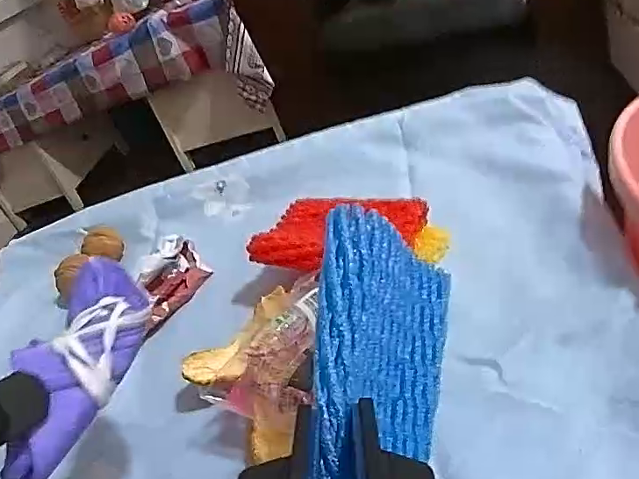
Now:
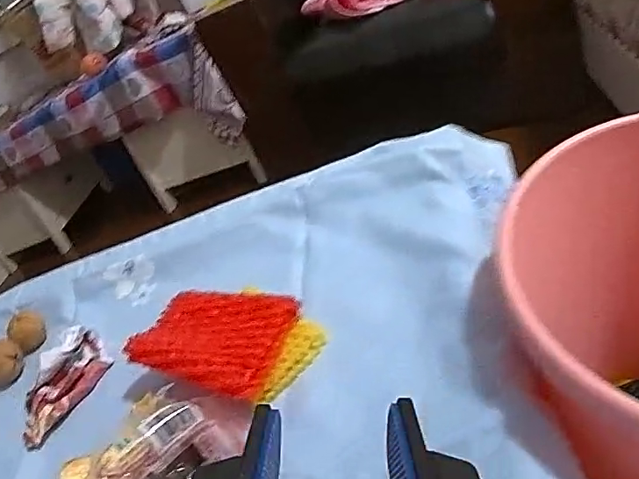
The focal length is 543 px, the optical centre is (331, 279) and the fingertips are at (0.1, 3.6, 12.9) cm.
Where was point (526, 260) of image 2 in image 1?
[632, 180]
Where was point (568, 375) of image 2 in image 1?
out of view
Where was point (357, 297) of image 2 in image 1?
[474, 210]
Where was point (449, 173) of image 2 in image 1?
[540, 116]
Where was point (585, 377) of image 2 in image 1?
out of view
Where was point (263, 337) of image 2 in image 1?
[400, 233]
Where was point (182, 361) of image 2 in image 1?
[319, 252]
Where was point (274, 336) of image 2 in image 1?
[412, 232]
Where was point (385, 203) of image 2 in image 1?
[483, 138]
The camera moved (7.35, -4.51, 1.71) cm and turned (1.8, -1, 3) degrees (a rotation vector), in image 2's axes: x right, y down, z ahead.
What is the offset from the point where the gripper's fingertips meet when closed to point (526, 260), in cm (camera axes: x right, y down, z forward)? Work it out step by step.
In image 1: (632, 180)
Lens distortion: too large to triangulate
Depth by eye ≈ 23.4 cm
Right of the camera ≈ 8.8 cm
Down from the camera ≈ -0.8 cm
From the fingertips = (right, down, depth) - fingertips = (8.8, -0.8, 23.4) - (0.1, 3.6, 12.9) = (8.7, -4.4, 10.5) cm
Between the fingers? no
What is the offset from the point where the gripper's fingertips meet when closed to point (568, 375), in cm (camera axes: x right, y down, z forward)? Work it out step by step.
In image 1: out of view, so can't triangulate
Depth by eye ≈ 16.2 cm
Right of the camera ≈ 7.7 cm
Down from the camera ≈ 3.1 cm
From the fingertips = (right, down, depth) - fingertips = (7.7, 3.1, 16.2) - (0.1, 3.6, 12.9) = (7.6, -0.5, 3.3) cm
Between the fingers? no
